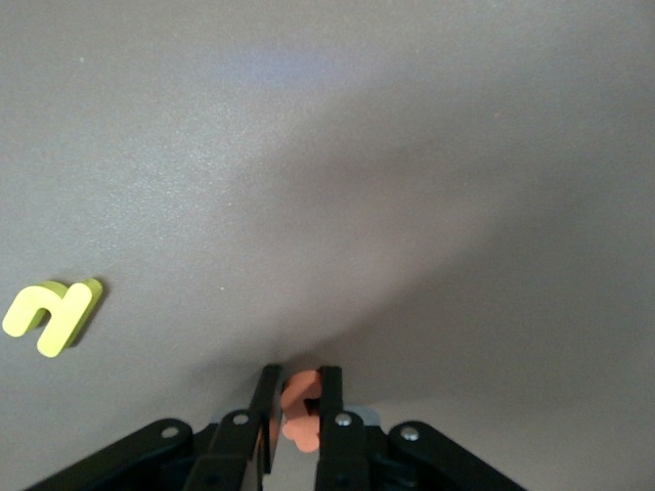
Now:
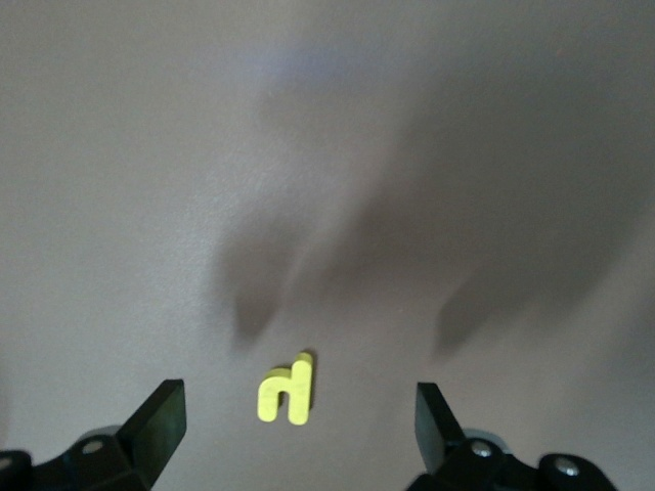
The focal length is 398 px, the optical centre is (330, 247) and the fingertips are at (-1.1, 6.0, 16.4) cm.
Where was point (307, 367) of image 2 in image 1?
[87, 296]
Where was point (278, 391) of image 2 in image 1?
[41, 306]
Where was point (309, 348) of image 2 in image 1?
[106, 278]
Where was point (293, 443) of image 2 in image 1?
[29, 375]
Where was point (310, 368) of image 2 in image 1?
[91, 299]
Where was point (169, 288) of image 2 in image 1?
out of view
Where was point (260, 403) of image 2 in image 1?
[11, 310]
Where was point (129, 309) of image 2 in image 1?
out of view
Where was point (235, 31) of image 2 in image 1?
out of view
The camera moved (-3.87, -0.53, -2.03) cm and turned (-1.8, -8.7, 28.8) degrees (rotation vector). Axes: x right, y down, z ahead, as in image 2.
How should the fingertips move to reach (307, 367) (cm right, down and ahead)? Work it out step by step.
In image 1: (87, 296)
Lens distortion: small
Without the rotation = (87, 296) rotated by (1.8, 8.7, -28.8) degrees = (208, 369)
Shift in x = 208 - 307 = -99 px
Pixels from centre = 208 - 330 = -122 px
Depth = (focal length * move right - pixels from centre * move ahead) / shift = (398 * (-3.87) - (-122) * (-2.03)) / (-99) = (-1540.26 - 247.66) / (-99) = -1787.92 / (-99) = 18.1 cm
Right of the camera = (x - centre x) * depth / focal length = (307 - 330) * 18.1 / 398 = -1.0 cm
Down from the camera = (y - centre y) * depth / focal length = (367 - 247) * 18.1 / 398 = 5.5 cm
From the fingertips = (right, down, depth) - fingertips = (-1.0, 5.5, 18.1) - (-1.1, 6.0, 16.4) = (0.1, -0.5, 1.7) cm
Between the fingers? no
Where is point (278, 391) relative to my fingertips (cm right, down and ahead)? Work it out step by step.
In image 1: (41, 306)
Lens distortion: small
Without the rotation = (41, 306) rotated by (1.8, 8.7, -28.8) degrees = (178, 395)
Shift in x = 178 - 278 = -100 px
Pixels from centre = 178 - 330 = -152 px
Depth = (focal length * move right - pixels from centre * move ahead) / shift = (398 * (-3.87) - (-152) * (-2.03)) / (-100) = (-1540.26 - 308.56) / (-100) = -1848.82 / (-100) = 18.5 cm
Right of the camera = (x - centre x) * depth / focal length = (278 - 330) * 18.5 / 398 = -2.4 cm
Down from the camera = (y - centre y) * depth / focal length = (391 - 247) * 18.5 / 398 = 6.7 cm
From the fingertips = (right, down, depth) - fingertips = (-2.4, 6.7, 18.5) - (-1.1, 6.0, 16.4) = (-1.3, 0.7, 2.1) cm
Between the fingers? no
